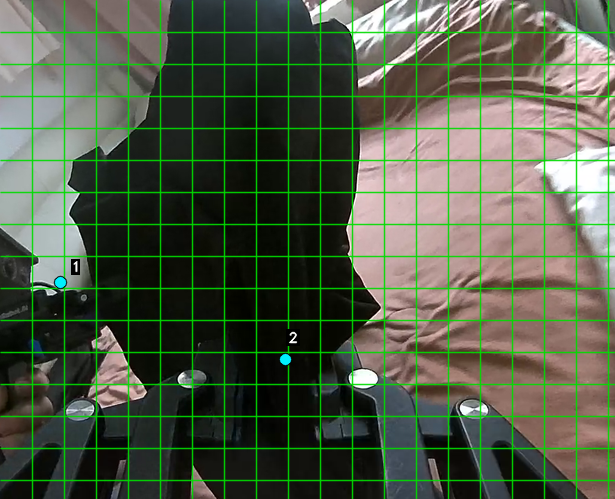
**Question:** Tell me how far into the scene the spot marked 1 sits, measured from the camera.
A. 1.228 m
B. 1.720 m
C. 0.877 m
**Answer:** A. 1.228 m

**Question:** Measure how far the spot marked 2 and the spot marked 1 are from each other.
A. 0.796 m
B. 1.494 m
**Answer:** B. 1.494 m

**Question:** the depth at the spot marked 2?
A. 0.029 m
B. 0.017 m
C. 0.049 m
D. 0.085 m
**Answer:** D. 0.085 m

